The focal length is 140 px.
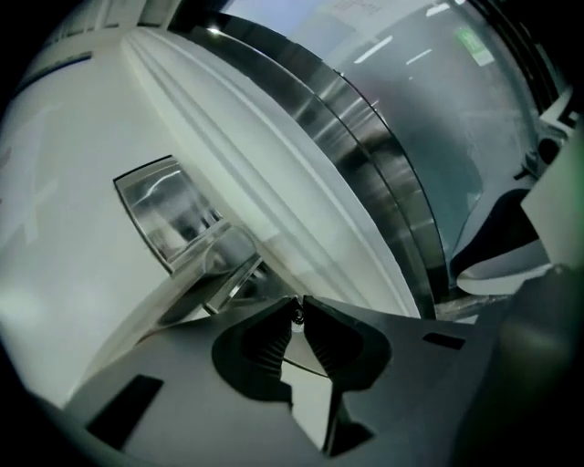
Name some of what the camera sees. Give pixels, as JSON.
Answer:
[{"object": "small metal key", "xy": [298, 316]}]

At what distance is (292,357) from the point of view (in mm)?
113

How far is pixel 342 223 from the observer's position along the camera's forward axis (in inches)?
7.20

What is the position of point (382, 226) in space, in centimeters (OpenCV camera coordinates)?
(31.2, -1.9, 43.2)

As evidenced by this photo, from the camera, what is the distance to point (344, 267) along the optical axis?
168mm

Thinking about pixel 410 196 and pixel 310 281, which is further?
pixel 410 196

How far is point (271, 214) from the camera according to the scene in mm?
134

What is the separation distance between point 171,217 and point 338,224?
0.610ft

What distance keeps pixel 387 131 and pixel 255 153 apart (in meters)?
0.42

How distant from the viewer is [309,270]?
0.14 m

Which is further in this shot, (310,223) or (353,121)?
(353,121)

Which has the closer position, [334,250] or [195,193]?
[195,193]

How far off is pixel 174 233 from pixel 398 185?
1.786 feet

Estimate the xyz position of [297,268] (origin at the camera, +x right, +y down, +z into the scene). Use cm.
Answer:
(0.4, 4.0, 14.9)

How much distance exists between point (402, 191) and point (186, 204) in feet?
1.79

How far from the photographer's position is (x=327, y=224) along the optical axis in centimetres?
16.7

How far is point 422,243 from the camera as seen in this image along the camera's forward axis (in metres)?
0.42

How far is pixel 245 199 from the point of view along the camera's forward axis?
127 millimetres
